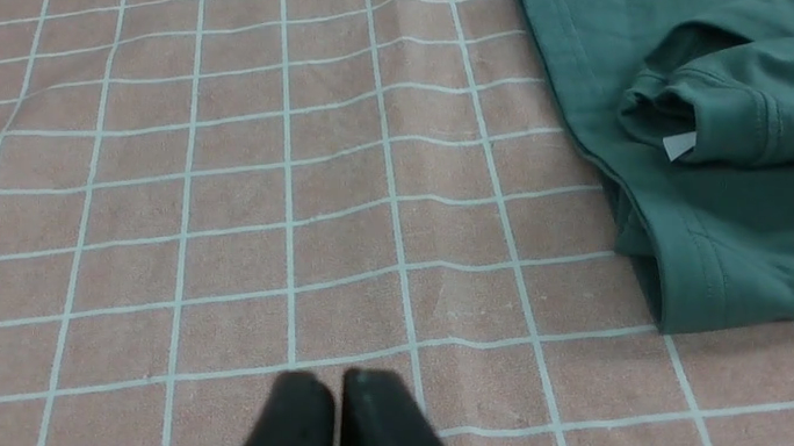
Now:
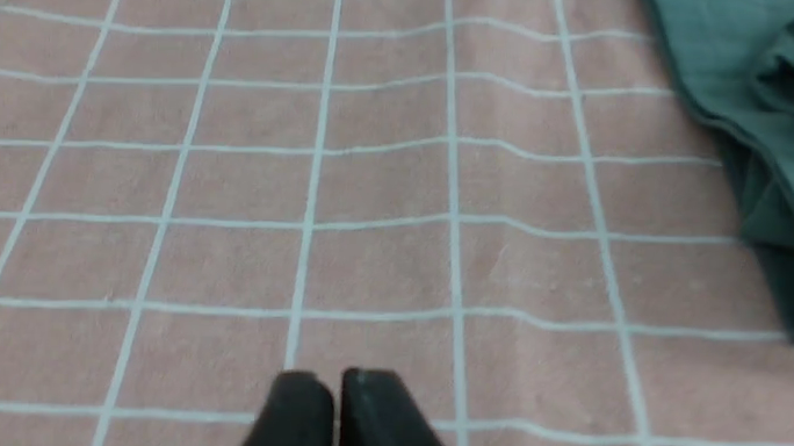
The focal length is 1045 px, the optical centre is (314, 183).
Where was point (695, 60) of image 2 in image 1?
[576, 100]
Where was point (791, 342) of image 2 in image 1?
[659, 331]
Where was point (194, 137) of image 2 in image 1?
[188, 226]
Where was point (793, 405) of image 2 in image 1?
[662, 383]
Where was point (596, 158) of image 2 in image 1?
[506, 197]
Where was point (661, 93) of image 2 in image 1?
[552, 131]
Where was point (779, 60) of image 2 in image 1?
[638, 97]
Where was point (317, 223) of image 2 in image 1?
[297, 287]
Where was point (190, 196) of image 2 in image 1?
[195, 279]
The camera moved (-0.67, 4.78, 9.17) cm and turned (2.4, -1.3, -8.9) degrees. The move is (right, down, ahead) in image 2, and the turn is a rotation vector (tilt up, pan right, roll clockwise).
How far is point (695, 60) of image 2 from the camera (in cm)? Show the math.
Same point in image 1: (576, 100)
Lens distortion: small
Corrected for the turn = (576, 100) rotated by (-2.4, 1.3, 8.9) degrees = (607, 187)
Shift in y = 187 − 60 = 127 px
Pixels from centre = 187 − 183 = 4 px
Depth = (focal length × move down − pixels from centre × move ahead) / shift = (1045 × 4.78 − 4 × 9.17) / 127 = (4995.1 − 36.68) / 127 = 4958.42 / 127 = 39.0 cm
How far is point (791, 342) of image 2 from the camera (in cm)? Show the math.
Same point in image 1: (659, 331)
Lens distortion: small
Corrected for the turn = (659, 331) rotated by (-2.4, 1.3, 8.9) degrees = (657, 432)
Shift in x = 657 − 791 = -134 px
Pixels from centre = 657 − 314 = 343 px
Depth = (focal length × move right − pixels from centre × move ahead) / shift = (1045 × (-0.67) − 343 × 9.17) / (-134) = (-700.15 − 3145.31) / (-134) = -3845.46 / (-134) = 28.7 cm
